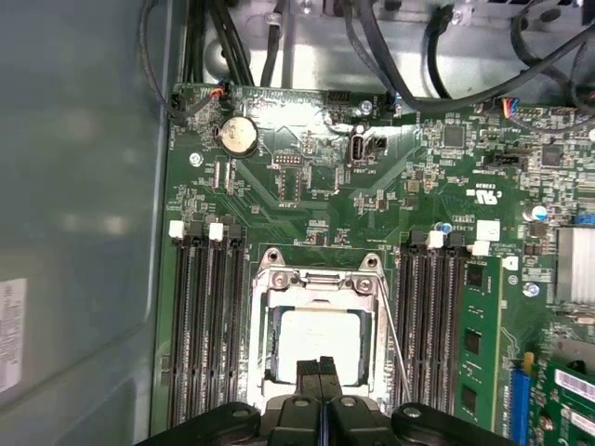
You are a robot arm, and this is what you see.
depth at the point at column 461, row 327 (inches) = 7.8
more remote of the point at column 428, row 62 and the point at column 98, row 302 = point at column 428, row 62
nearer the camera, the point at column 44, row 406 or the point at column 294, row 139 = point at column 44, row 406
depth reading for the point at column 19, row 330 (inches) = 4.0
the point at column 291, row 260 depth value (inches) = 8.1
